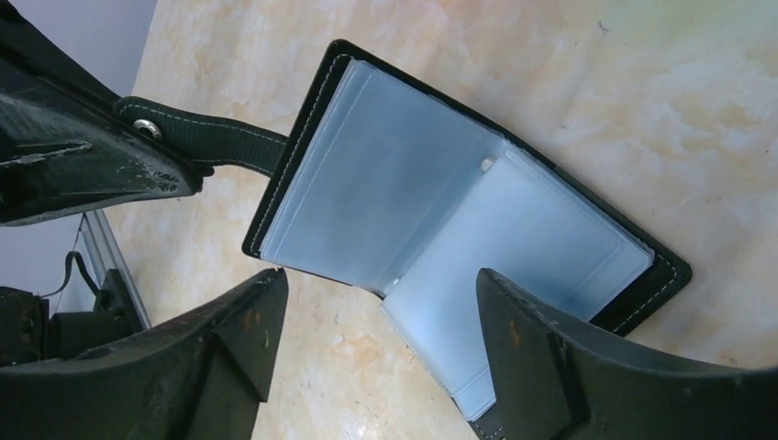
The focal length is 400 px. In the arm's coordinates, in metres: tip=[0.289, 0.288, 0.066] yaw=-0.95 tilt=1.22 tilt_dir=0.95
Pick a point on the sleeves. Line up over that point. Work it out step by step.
Sleeves: at (431, 206)
Where the gripper would land: (426, 282)
Gap right in the picture ≈ 0.009 m
Gap up in the picture ≈ 0.030 m
Picture right, in the arm's axes = (cos(yaw), sin(yaw)) = (cos(-0.95), sin(-0.95)) = (0.582, -0.813)
Picture up, in the arm's axes = (-sin(yaw), cos(yaw)) = (0.813, 0.582)
Move = gap right × picture right + gap up × picture up = 0.009 × (0.582, -0.813) + 0.030 × (0.813, 0.582) = (0.030, 0.010) m
New position = tip + move = (0.289, 0.288) + (0.030, 0.010) = (0.319, 0.298) m
Length of the move = √(0.030² + 0.010²) = 0.032 m
Lined up before moving (within 0.02 m)? 0.032 ≥ 0.02, so no
